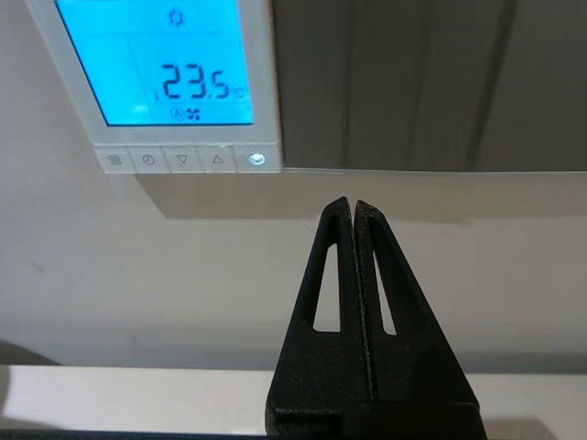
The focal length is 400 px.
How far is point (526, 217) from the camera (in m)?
0.225
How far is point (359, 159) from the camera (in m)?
0.183
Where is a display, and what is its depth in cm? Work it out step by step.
Pixel: (157, 46)
Opposite edges: (81, 62), (245, 62)
Size in pixels = 245 − 81 = 164 px
Physical size ≈ 6.5 cm
Depth = focal length × physical size ÷ size in pixels = 400 × 6.5 ÷ 164 = 15.9 cm
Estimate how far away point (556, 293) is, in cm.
27.0
